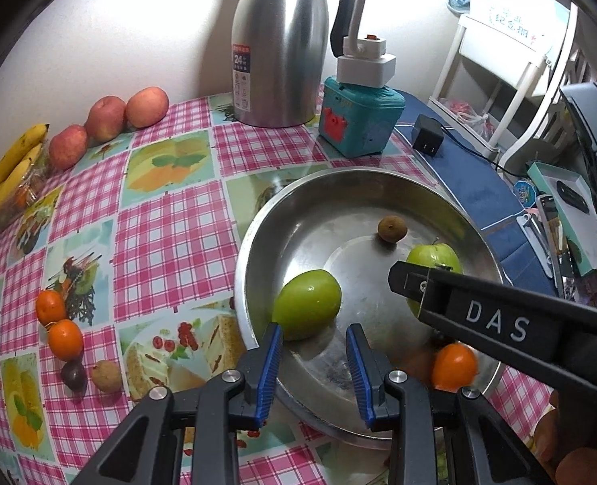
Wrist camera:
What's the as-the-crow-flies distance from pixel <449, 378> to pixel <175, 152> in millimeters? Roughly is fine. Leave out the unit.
353
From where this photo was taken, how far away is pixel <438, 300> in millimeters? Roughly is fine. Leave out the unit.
63
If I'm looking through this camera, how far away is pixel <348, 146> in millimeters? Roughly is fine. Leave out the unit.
267
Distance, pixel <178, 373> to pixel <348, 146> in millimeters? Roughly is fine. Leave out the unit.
277
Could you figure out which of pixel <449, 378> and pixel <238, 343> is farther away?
pixel <238, 343>
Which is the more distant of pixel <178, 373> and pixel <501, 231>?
pixel <501, 231>
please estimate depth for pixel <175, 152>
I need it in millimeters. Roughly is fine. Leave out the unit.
266
